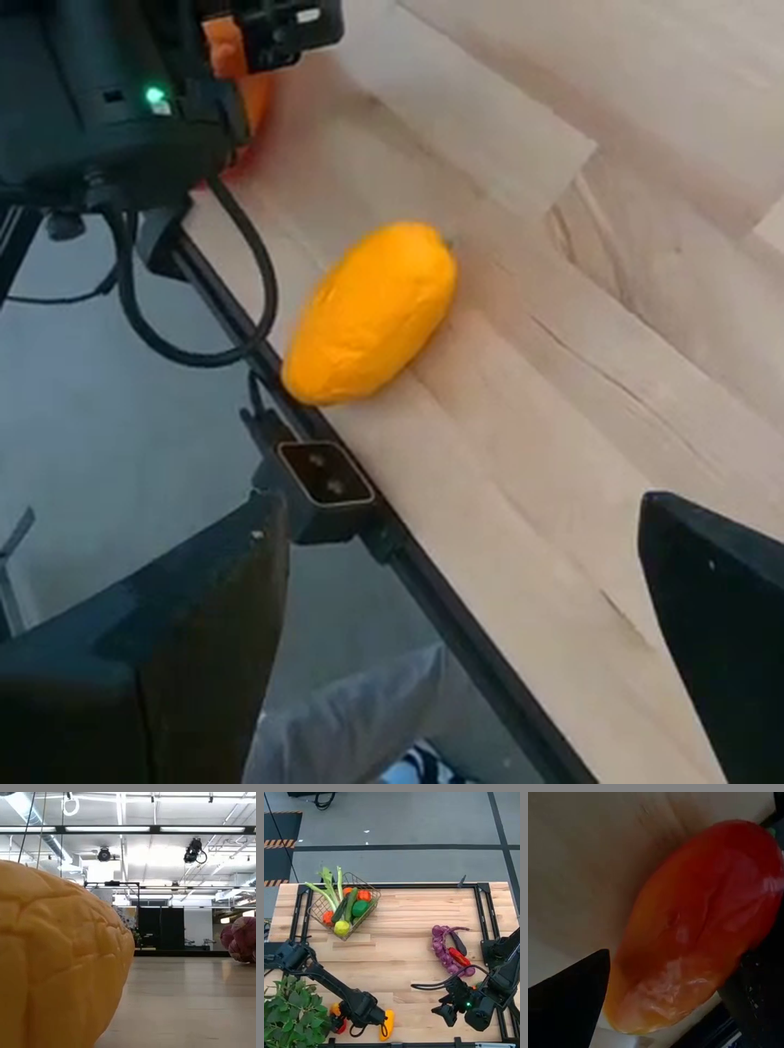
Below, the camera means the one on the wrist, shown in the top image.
Is the separation between the edge rail at (456, 623) and the tool tip below 33cm?
Answer: yep
